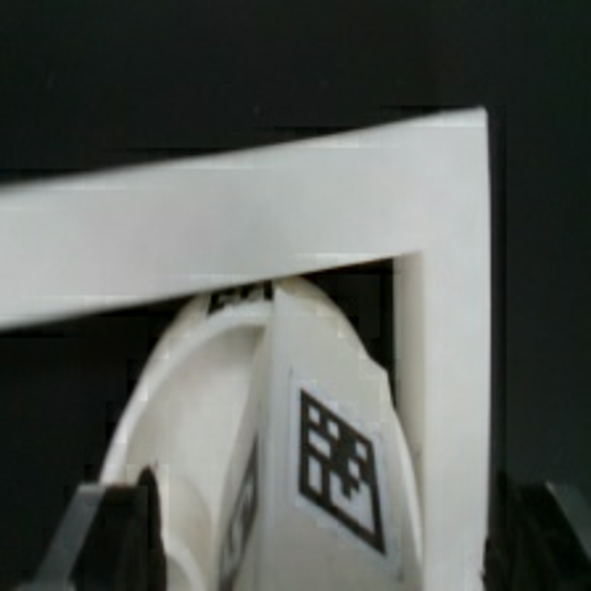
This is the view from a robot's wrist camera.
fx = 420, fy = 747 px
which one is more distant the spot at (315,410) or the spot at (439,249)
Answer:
The spot at (439,249)
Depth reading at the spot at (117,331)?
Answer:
14.4 cm
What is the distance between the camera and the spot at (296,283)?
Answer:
13.2 cm
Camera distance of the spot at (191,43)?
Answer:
13.5 cm
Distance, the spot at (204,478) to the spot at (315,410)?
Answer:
6.7 cm
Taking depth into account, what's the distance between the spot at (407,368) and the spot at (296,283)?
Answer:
4.0 cm
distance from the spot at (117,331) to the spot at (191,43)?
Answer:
6.0 cm
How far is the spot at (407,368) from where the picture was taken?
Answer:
13.8 cm
